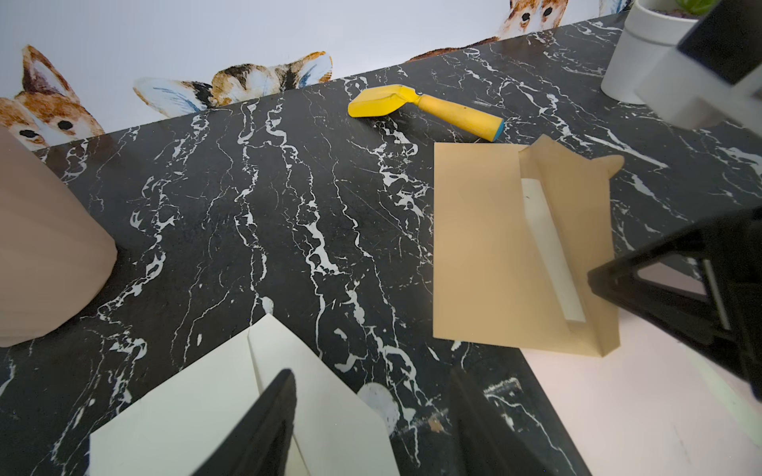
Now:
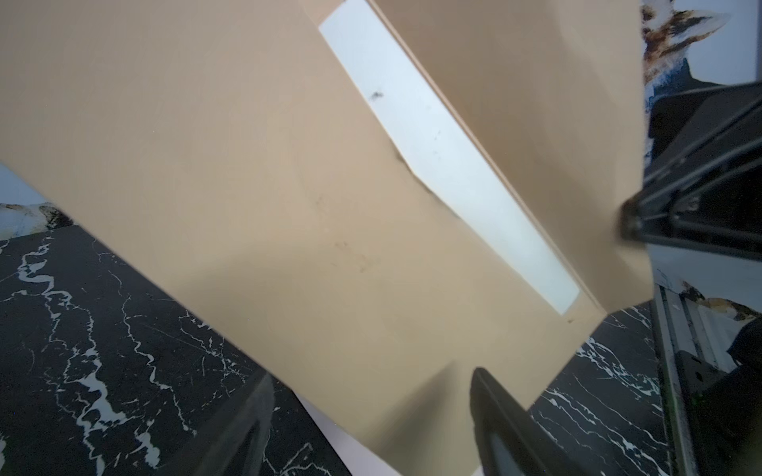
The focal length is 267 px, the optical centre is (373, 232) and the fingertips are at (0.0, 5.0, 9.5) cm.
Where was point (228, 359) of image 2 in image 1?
[423, 247]
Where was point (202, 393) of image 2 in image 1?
[401, 273]
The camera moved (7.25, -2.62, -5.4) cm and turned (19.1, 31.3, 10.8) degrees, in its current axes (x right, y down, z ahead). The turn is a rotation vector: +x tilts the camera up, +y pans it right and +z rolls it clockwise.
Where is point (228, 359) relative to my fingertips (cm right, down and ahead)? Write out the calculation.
In image 1: (423, 247)
Lens distortion: small
Without the rotation = (423, 247) rotated by (-19.1, -31.3, -10.8) degrees = (282, 351)
Disparity in x = 282 - 228 = 54 px
Pixels from centre = 282 - 373 = -91 px
Depth = (focal length * move right - pixels from centre * move ahead) / disparity = (267 * 7.25 - (-91) * (-5.4)) / 54 = (1935.75 - 491.4) / 54 = 1444.35 / 54 = 26.7 cm
Right of the camera ≈ -14.5 cm
Down from the camera ≈ 12.0 cm
From the fingertips = (right, down, depth) - fingertips = (-14.5, 12.0, 26.7) - (0.0, 5.0, 9.5) = (-14.5, 7.0, 17.2) cm
If I closed now, would that point be between the fingertips? no
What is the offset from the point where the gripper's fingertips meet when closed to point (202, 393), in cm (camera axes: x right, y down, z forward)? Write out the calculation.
In image 1: (401, 273)
Lens distortion: small
Without the rotation = (401, 273) rotated by (-19.1, -31.3, -10.8) degrees = (260, 392)
Disparity in x = 260 - 202 = 58 px
Pixels from centre = 260 - 373 = -113 px
Depth = (focal length * move right - pixels from centre * move ahead) / disparity = (267 * 7.25 - (-113) * (-5.4)) / 58 = (1935.75 - 610.2) / 58 = 1325.55 / 58 = 22.9 cm
Right of the camera ≈ -14.7 cm
Down from the camera ≈ 13.0 cm
From the fingertips = (right, down, depth) - fingertips = (-14.7, 13.0, 22.9) - (0.0, 5.0, 9.5) = (-14.7, 8.0, 13.4) cm
If I closed now, would that point be between the fingertips? no
